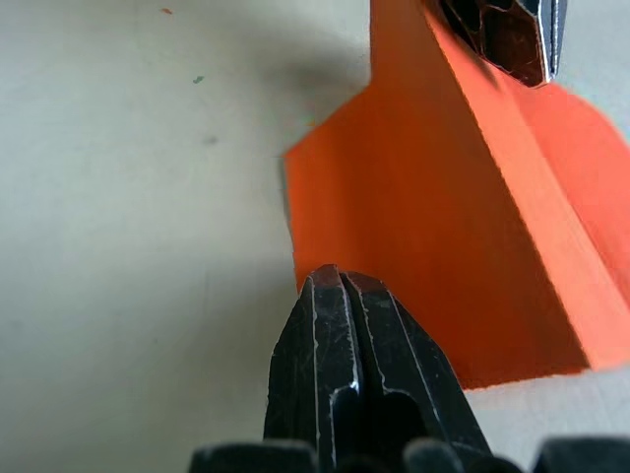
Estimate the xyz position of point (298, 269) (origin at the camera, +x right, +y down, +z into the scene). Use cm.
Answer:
(-0.5, 1.1, 12.2)

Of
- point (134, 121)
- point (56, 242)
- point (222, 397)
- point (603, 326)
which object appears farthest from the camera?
point (134, 121)

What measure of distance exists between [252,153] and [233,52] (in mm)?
62

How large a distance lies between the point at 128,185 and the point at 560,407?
0.147 metres

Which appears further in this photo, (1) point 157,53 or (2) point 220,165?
(1) point 157,53

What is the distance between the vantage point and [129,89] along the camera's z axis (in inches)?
6.31

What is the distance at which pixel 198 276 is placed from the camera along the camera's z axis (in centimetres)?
11.8

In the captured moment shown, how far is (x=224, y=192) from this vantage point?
135mm

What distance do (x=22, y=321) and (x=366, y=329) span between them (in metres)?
0.102

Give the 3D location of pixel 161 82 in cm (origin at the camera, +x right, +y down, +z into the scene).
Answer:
(-6.6, -6.5, 16.3)

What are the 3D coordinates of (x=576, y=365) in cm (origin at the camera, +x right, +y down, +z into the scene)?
(4.5, 2.3, 6.5)

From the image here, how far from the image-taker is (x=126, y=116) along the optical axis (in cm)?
15.2

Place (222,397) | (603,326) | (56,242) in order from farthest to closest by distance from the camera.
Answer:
(56,242) → (222,397) → (603,326)

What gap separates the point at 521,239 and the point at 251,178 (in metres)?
0.093

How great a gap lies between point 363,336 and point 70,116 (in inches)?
5.83

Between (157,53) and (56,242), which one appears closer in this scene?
(56,242)

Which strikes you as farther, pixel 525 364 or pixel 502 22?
pixel 502 22

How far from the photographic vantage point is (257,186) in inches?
5.44

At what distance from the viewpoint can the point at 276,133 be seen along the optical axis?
153mm

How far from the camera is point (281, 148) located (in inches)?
5.85

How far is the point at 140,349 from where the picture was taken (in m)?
0.106

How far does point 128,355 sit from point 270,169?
0.251 feet

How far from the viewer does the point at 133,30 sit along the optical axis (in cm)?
17.9
